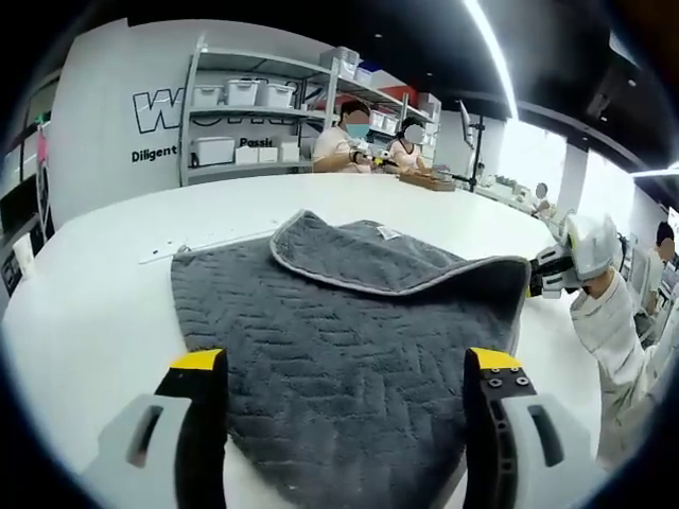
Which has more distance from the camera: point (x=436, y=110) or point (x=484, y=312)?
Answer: point (x=436, y=110)
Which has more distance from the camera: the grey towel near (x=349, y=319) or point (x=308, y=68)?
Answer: point (x=308, y=68)
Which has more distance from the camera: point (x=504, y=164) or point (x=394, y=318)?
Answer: point (x=504, y=164)
